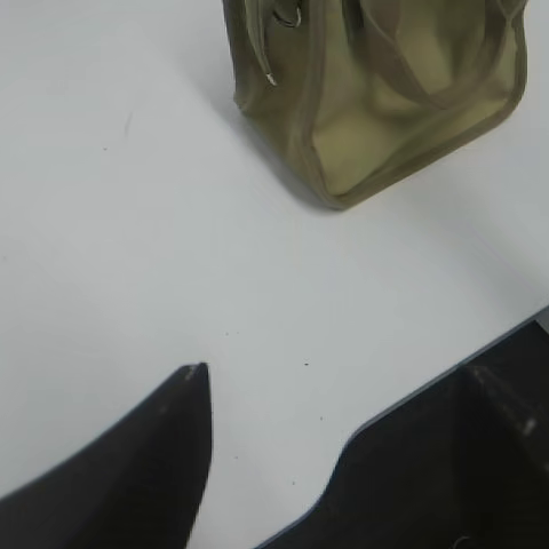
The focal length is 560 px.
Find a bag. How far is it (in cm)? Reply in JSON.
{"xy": [412, 103], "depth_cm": 42.2}
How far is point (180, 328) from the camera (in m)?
0.374
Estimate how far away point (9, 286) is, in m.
0.388
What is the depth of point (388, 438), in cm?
37.3
